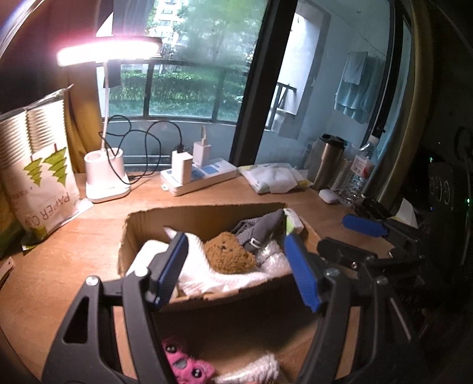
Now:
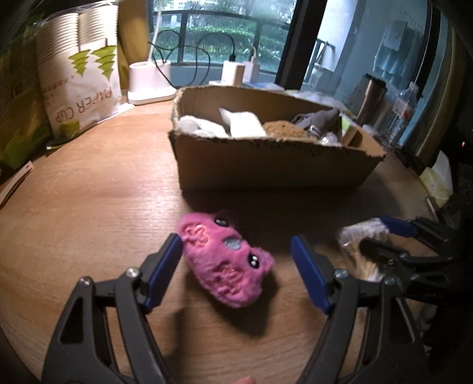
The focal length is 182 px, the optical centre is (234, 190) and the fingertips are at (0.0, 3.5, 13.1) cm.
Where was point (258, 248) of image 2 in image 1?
[201, 361]
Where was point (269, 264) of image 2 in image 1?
[210, 372]
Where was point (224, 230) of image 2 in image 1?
[173, 356]
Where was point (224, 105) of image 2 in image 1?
[168, 224]
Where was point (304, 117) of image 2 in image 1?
[247, 224]
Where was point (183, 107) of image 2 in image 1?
[131, 232]
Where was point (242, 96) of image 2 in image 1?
[184, 214]
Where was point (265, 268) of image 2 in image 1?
[207, 375]
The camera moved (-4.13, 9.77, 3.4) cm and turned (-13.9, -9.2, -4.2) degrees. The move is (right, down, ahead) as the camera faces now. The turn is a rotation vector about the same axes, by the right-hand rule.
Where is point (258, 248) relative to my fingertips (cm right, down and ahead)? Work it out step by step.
Match in image 1: (201, 361)
Lens distortion: too large to triangulate
Depth ≈ 13.2 cm
Right of the camera ≈ 1.8 cm
Down from the camera ≈ 4.4 cm
Offset = (right, down, depth) - fingertips = (1.8, 4.4, 13.2) - (0.0, 3.5, 13.1) = (1.8, 0.9, 0.1) cm
Between the fingers? yes
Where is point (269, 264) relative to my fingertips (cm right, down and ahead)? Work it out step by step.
Match in image 1: (210, 372)
Lens distortion: too large to triangulate
Depth ≈ 12.4 cm
Right of the camera ≈ 2.6 cm
Down from the camera ≈ 5.5 cm
Offset = (right, down, depth) - fingertips = (2.6, 5.5, 12.4) - (0.0, 3.5, 13.1) = (2.6, 2.0, -0.7) cm
Between the fingers? maybe
